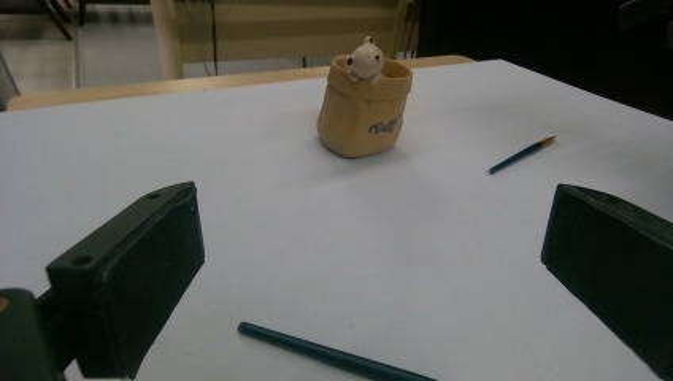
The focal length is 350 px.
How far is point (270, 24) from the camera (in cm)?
158.5
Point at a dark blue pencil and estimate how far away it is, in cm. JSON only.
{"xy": [548, 140], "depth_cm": 40.2}
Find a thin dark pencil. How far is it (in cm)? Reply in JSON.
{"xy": [346, 361], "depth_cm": 17.0}
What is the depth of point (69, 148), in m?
0.29
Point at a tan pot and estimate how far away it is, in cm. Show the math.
Pixel: (361, 118)
Edge pixels: (324, 98), (402, 116)
Apparent size = sqrt((402 - 324)^2 + (116 - 98)^2) = 80 px
Physical size: about 7.5 cm
Depth = focal length * physical size / apparent size = 350 * 7.5 / 80 = 32.8 cm
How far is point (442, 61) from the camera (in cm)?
71.8
